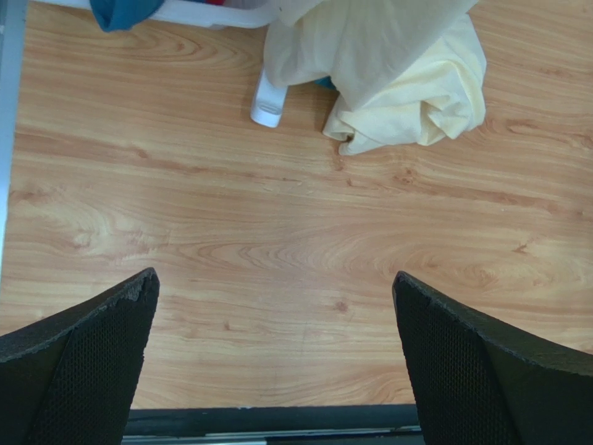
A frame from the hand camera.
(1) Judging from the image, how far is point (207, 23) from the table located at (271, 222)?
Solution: Straight line: 20.3 centimetres.
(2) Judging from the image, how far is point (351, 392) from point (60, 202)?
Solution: Straight line: 37.6 centimetres.
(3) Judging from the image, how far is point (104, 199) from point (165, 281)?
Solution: Straight line: 10.0 centimetres.
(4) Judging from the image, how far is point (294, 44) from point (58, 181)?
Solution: Straight line: 25.1 centimetres.
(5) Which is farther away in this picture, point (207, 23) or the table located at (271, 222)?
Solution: The table located at (271, 222) is further away.
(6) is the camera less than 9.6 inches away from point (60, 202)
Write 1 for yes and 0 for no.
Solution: 0
